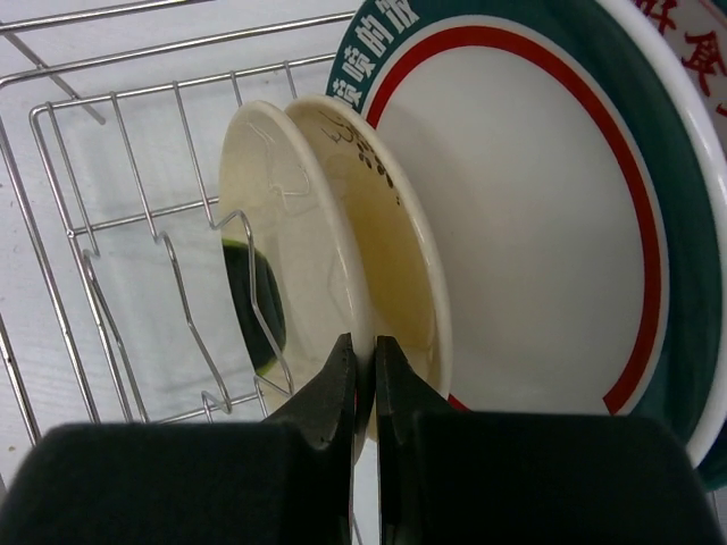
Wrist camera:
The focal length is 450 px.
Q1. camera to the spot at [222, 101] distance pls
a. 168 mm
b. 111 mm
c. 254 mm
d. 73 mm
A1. c

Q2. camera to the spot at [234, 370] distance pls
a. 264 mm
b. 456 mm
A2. a

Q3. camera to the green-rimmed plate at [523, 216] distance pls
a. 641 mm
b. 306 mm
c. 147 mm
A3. c

